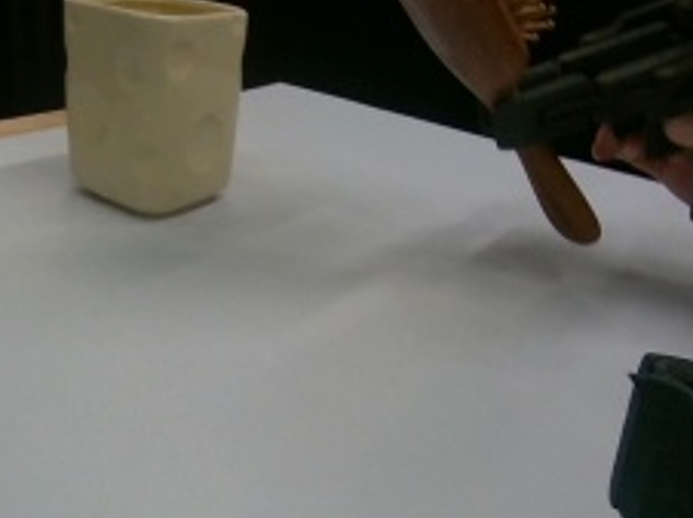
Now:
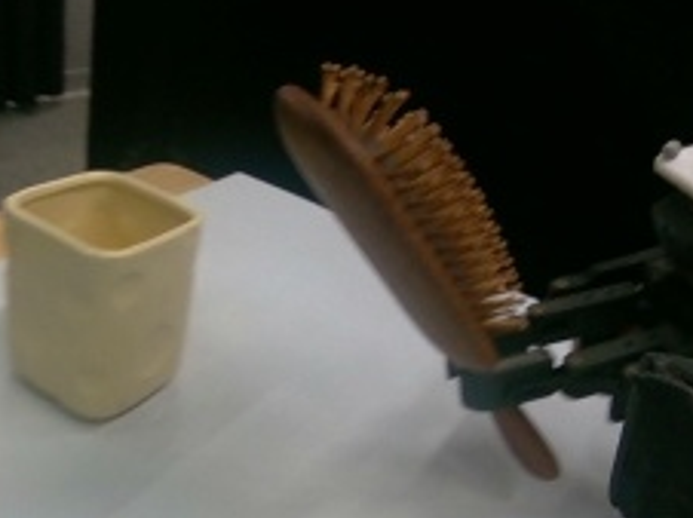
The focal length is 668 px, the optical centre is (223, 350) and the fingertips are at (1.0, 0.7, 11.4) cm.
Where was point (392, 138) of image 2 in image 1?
out of view
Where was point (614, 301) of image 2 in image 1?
[645, 36]
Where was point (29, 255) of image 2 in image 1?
[88, 38]
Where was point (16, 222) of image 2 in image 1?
[76, 7]
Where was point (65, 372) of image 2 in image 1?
[120, 161]
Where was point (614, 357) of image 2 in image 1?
[646, 68]
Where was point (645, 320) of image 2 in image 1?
[675, 41]
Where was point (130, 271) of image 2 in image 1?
[181, 39]
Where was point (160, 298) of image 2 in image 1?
[211, 81]
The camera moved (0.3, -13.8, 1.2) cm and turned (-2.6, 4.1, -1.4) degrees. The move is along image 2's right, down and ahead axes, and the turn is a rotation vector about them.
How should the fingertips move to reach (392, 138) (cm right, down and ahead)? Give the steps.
Same point in image 1: out of view, so can't triangulate
Estimated depth: about 24.8 cm
Right of the camera = (x - centre x) * depth / focal length = (392 - 223) * 24.8 / 668 = 6.3 cm
Down from the camera = (y - centre y) * depth / focal length = (138 - 350) * 24.8 / 668 = -7.9 cm
From the fingertips = (right, down, depth) - fingertips = (6.3, -7.9, 24.8) - (1.0, 0.7, 11.4) = (5.3, -8.6, 13.4) cm
Would the fingertips close on that exact spot? no
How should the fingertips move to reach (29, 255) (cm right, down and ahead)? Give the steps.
Same point in image 1: (88, 38)
Lens distortion: small
Corrected for the turn = (88, 38) rotated by (2.6, -4.1, 1.4) degrees = (42, -10)
Disparity in y = -10 - 255 = -265 px
Pixels from centre = -10 - 350 = -360 px
Depth = (focal length * move down - pixels from centre * move ahead) / disparity = (668 * (-13.8) - (-360) * 1.2) / (-265) = (-9218.4 - (-432)) / (-265) = -8786.4 / (-265) = 33.2 cm
Right of the camera = (x - centre x) * depth / focal length = (29 - 223) * 33.2 / 668 = -9.6 cm
Down from the camera = (y - centre y) * depth / focal length = (255 - 350) * 33.2 / 668 = -4.7 cm
From the fingertips = (right, down, depth) - fingertips = (-9.6, -4.7, 33.2) - (1.0, 0.7, 11.4) = (-10.6, -5.4, 21.8) cm
Would the fingertips close on that exact spot? no
